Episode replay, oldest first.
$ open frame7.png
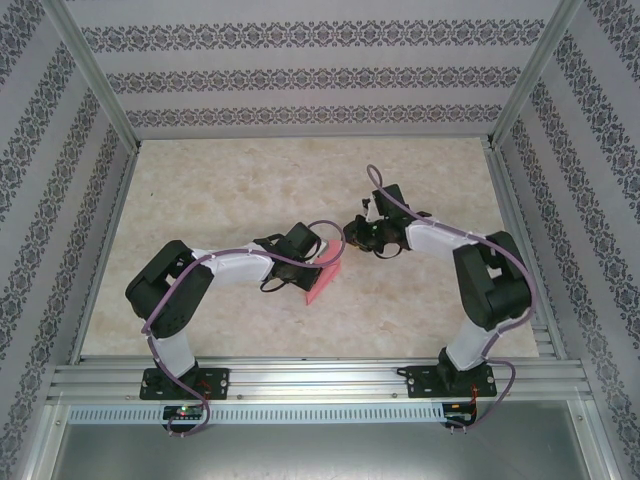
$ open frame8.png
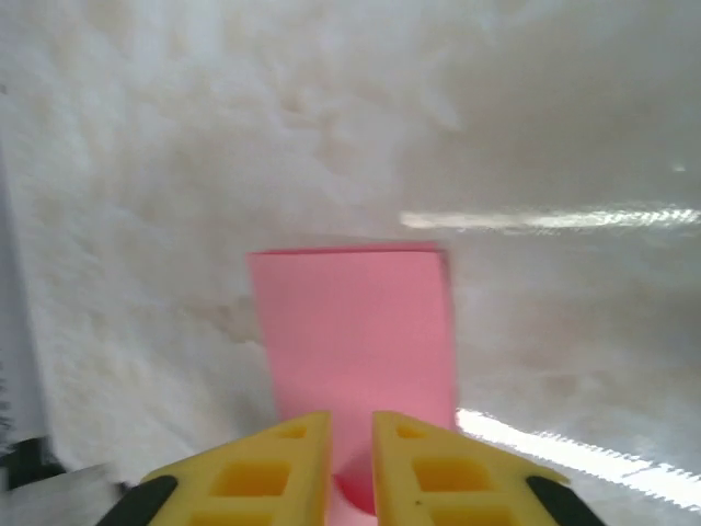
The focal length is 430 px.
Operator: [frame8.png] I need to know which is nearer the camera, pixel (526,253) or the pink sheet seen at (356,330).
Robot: pixel (526,253)
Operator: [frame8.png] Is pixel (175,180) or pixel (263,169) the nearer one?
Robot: pixel (263,169)
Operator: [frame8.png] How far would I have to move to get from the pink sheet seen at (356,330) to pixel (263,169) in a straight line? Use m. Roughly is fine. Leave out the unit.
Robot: 0.08
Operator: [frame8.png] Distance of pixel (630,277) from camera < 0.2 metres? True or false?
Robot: True.
